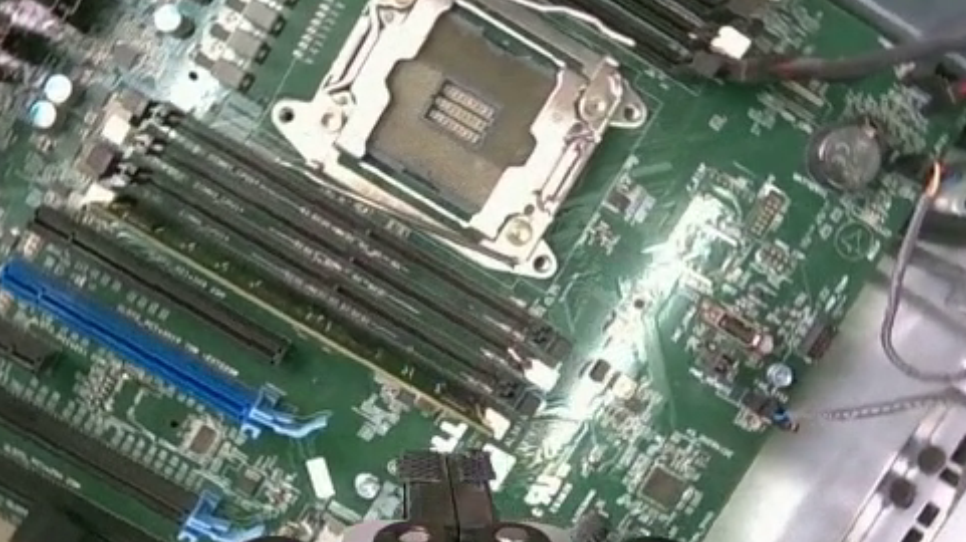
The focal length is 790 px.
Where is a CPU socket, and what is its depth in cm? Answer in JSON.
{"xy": [458, 115], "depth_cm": 25.1}
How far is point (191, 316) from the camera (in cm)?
25.0
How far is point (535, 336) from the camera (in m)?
0.25
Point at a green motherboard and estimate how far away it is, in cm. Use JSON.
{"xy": [707, 280], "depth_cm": 25.7}
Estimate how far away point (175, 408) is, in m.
0.26
